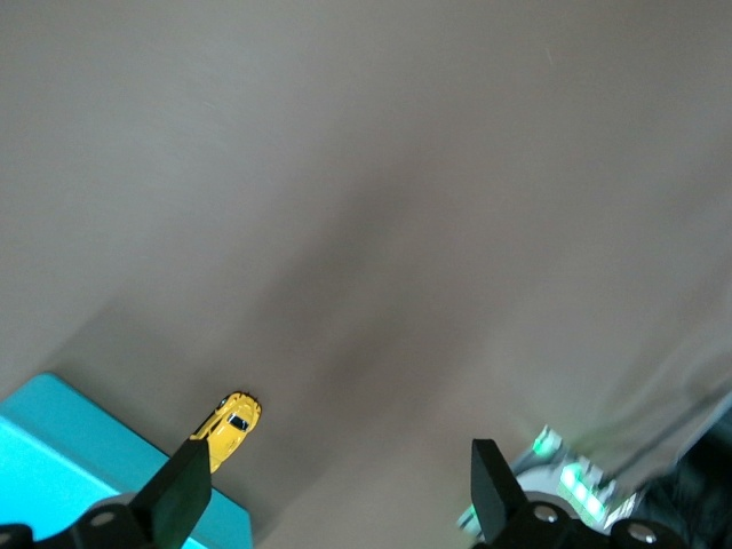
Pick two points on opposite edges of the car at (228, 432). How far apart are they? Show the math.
Physical size ≈ 4.7 cm
Endpoints: (209, 415), (240, 442)
Size in pixels = √((240 - 209)² + (442 - 415)²) = 41 px
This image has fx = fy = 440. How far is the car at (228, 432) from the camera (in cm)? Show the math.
Distance from the camera = focal length · physical size / size in pixels = 440 · 4.7 / 41 = 50.4 cm
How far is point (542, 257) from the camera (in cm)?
56.4
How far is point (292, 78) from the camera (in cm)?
44.1
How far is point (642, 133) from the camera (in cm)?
54.9
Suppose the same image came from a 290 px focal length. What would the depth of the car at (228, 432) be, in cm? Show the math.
Distance from the camera = focal length · physical size / size in pixels = 290 · 4.7 / 41 = 33.2 cm
